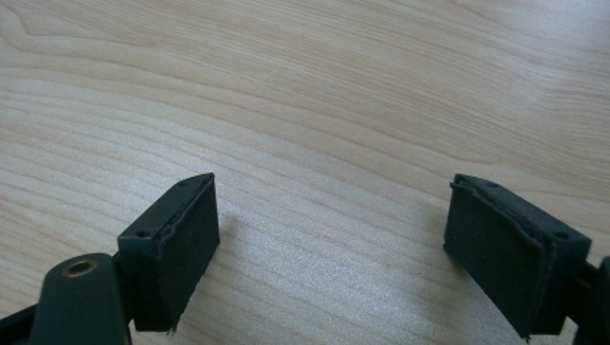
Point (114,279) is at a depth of 54 mm.
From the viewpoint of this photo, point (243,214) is 109 mm away.
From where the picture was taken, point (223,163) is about 118 mm away.
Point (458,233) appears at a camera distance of 84 mm.
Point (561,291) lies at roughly 61 mm from the camera.
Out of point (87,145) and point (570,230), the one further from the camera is point (87,145).
